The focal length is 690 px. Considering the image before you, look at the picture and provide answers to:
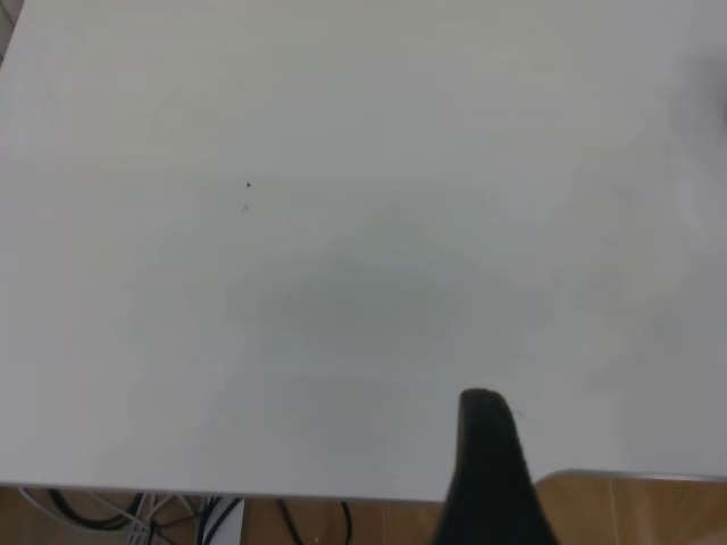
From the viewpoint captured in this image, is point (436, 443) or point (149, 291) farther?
point (149, 291)

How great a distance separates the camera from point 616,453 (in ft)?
1.541

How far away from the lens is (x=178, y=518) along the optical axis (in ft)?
4.160

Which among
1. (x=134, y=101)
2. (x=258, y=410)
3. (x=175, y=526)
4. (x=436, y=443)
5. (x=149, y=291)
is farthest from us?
(x=175, y=526)

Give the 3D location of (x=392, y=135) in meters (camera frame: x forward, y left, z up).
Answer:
(0.574, -0.017, 0.120)

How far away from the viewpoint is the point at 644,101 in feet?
1.975

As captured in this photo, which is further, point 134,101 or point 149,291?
point 134,101

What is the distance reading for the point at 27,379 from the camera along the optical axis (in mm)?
471

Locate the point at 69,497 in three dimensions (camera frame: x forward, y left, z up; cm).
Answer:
(128.7, 55.2, -39.8)

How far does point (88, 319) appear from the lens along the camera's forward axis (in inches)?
19.33

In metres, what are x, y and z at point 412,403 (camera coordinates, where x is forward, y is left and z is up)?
(0.476, -0.028, -0.084)

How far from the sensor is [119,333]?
488 mm

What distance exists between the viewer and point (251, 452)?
45.7 cm

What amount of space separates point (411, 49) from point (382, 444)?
349 mm

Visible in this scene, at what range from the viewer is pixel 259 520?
1302mm

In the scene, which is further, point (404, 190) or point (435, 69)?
point (435, 69)

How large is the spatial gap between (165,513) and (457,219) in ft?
3.192

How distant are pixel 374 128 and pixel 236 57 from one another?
138mm

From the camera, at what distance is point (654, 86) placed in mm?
610

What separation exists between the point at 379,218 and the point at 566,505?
979 mm

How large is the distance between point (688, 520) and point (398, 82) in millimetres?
1103

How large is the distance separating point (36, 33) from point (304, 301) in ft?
1.125

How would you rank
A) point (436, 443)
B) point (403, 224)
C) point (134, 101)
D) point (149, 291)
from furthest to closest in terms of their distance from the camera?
point (134, 101) → point (403, 224) → point (149, 291) → point (436, 443)
